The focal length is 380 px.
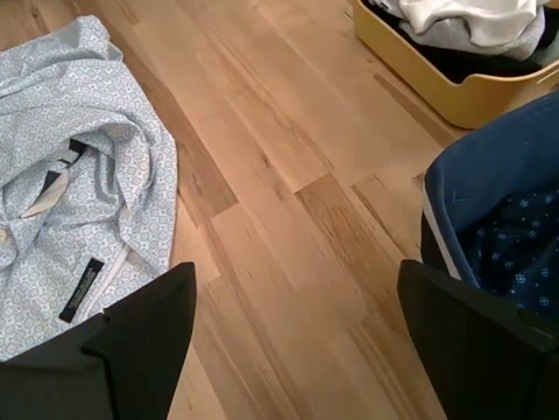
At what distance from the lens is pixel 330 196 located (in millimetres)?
338

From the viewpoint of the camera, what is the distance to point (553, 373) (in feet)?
0.19

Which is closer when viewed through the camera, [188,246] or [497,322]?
[497,322]

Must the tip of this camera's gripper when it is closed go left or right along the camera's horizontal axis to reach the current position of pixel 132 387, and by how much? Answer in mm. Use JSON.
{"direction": "left", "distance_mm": 33}

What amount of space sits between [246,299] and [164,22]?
1.148 feet

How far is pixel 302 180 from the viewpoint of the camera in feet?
1.14

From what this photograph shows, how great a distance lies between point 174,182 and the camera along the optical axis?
303 millimetres

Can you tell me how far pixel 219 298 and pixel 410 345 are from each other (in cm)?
15.3

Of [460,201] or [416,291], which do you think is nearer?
[416,291]

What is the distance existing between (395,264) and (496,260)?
0.09m

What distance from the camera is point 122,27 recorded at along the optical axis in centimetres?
45.5

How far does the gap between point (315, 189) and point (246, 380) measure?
0.17m

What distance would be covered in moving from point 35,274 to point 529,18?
41.4cm

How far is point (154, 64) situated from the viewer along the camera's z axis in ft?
1.39

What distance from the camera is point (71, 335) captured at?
0.06m

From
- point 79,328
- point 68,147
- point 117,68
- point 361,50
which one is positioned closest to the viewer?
point 79,328

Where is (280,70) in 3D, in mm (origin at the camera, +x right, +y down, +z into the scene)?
(0, -148, 402)

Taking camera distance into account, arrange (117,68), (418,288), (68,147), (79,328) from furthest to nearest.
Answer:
(117,68), (68,147), (418,288), (79,328)

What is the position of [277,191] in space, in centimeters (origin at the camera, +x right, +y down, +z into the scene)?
(-0.2, -1.6, 34.4)

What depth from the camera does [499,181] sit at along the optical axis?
0.23m

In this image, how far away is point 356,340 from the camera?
288mm

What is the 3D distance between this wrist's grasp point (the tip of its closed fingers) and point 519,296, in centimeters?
15.6

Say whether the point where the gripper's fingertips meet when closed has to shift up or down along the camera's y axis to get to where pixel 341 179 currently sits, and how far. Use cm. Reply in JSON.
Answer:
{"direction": "up", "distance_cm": 4.7}

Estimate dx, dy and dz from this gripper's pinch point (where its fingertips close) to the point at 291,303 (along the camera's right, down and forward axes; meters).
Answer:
(0.002, 0.056, 0.194)

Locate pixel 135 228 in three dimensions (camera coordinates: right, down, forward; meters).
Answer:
(-0.113, 0.014, 0.293)

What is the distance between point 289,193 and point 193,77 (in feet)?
0.59

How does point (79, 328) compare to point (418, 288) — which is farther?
point (418, 288)
